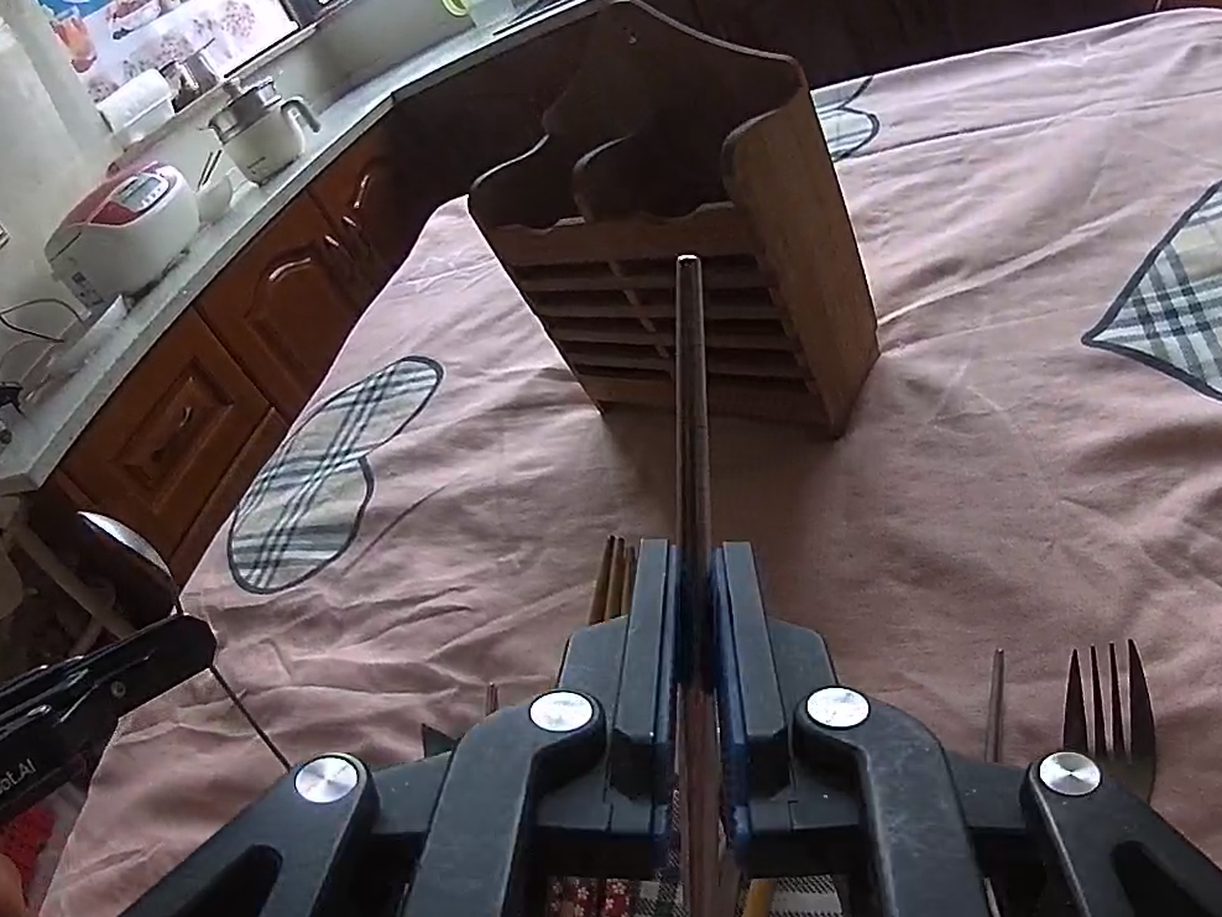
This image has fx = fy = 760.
Question: Figure out whether the fork or the wooden holder is nearer the camera.
Answer: The fork

Question: What's the actual width across the wooden holder? Report lengths in centimetres.
Answer: 18.1 cm

